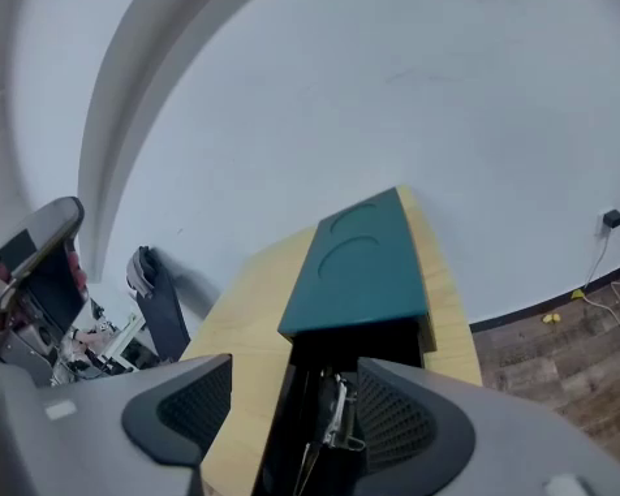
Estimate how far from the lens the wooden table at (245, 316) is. Approximately 41.1 cm
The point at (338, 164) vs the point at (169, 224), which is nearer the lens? The point at (338, 164)
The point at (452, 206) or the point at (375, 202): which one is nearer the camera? The point at (375, 202)
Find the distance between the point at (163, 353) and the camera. Approximately 83.4 cm
